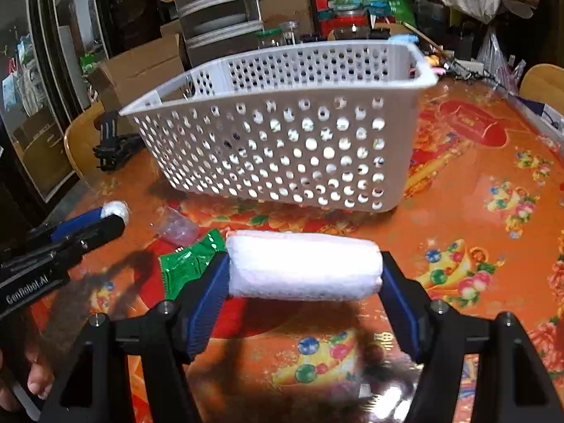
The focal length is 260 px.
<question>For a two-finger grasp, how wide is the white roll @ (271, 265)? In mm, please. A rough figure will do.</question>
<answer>31</answer>
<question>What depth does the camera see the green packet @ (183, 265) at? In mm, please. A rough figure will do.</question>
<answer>195</answer>
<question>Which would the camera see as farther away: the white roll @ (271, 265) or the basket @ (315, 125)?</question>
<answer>basket</answer>
